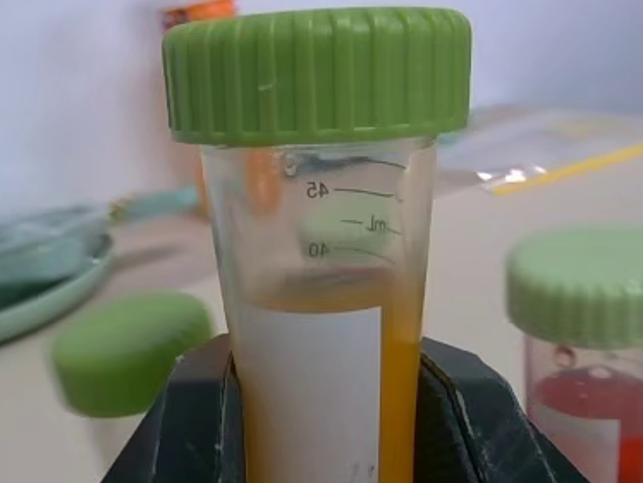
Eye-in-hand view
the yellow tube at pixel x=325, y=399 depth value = 7.6 cm
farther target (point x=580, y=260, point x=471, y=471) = point x=580, y=260
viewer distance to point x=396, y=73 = 6.9 cm
